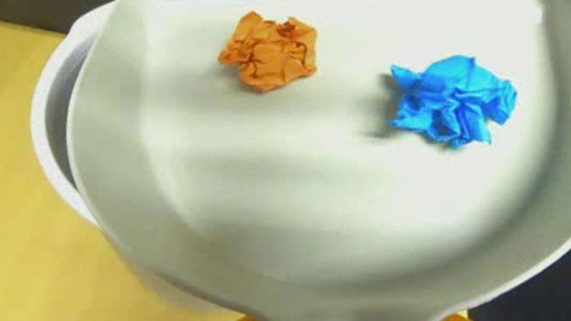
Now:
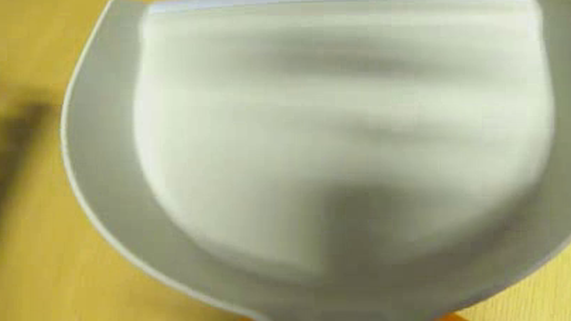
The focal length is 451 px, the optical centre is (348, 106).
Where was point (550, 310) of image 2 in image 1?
out of view
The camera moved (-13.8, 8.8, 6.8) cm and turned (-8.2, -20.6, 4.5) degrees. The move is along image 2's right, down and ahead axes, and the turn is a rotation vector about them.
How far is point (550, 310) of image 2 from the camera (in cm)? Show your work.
Match in image 1: out of view, so can't triangulate
Depth: about 21.4 cm
